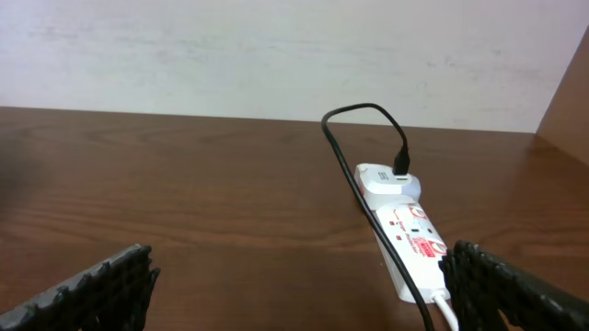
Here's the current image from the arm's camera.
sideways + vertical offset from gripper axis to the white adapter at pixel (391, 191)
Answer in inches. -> In the gripper frame, pointing the fingers straight at the white adapter at pixel (391, 191) calls for a shift of 4.5 in to the right and 4.0 in down.
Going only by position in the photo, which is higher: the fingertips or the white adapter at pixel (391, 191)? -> In the photo, the white adapter at pixel (391, 191) appears higher than the fingertips.
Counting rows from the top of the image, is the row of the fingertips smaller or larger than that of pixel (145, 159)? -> The row number is larger for the fingertips.
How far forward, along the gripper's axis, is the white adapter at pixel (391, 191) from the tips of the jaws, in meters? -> The white adapter at pixel (391, 191) is 0.230 m ahead.
